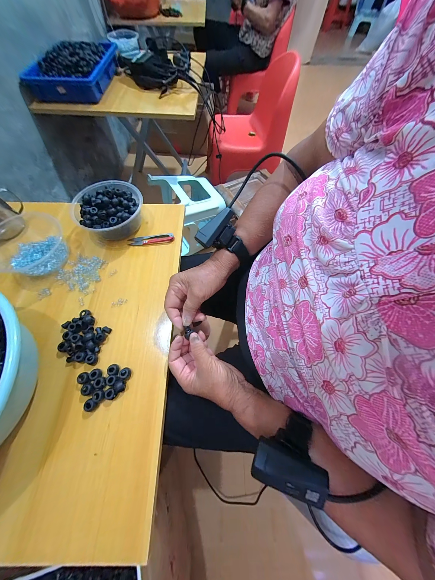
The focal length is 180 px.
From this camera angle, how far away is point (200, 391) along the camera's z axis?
0.265 m

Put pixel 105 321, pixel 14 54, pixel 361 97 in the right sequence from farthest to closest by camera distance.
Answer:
pixel 14 54, pixel 105 321, pixel 361 97

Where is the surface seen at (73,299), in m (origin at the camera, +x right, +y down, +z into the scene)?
(-0.278, 0.017, 0.352)

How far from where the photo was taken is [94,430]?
27.4 centimetres

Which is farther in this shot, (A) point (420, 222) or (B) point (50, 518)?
(B) point (50, 518)

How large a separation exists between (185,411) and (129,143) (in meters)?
1.650

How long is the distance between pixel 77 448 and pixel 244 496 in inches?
25.08

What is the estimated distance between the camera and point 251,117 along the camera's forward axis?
97.7 centimetres

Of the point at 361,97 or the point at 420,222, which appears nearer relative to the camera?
the point at 420,222

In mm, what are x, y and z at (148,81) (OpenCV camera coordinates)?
(-261, -782, 683)

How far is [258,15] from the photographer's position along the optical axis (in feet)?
3.440

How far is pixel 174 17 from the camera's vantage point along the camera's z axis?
106.2 centimetres

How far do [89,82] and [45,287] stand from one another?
72.8cm

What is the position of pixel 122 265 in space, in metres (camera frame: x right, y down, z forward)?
(-0.201, -0.053, 0.383)

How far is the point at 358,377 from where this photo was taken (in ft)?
0.432

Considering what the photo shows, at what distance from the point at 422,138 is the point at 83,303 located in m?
0.469

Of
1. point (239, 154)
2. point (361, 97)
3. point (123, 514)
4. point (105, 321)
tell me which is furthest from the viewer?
point (239, 154)

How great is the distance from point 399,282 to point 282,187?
0.228 m

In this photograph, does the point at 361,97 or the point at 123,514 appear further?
the point at 123,514

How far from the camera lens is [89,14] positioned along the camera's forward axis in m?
0.842

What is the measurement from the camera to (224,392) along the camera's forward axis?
0.833 feet

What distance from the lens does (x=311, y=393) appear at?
176 millimetres

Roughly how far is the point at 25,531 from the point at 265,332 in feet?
1.272
